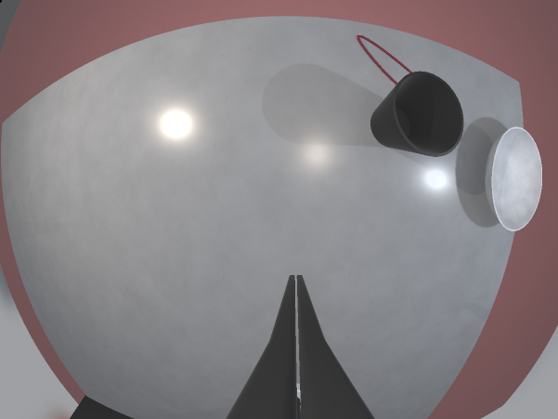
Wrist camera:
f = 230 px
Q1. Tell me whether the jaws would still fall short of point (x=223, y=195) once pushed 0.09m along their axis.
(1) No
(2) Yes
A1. (2) Yes

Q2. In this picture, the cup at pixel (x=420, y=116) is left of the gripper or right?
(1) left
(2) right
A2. (2) right

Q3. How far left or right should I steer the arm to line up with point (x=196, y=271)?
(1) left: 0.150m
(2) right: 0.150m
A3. (1) left: 0.150m

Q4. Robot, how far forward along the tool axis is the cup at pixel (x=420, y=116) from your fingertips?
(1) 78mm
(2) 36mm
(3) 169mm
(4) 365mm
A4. (3) 169mm

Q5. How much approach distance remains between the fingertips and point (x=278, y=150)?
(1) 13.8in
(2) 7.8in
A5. (2) 7.8in

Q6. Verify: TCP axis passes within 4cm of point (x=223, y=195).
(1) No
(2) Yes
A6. (1) No

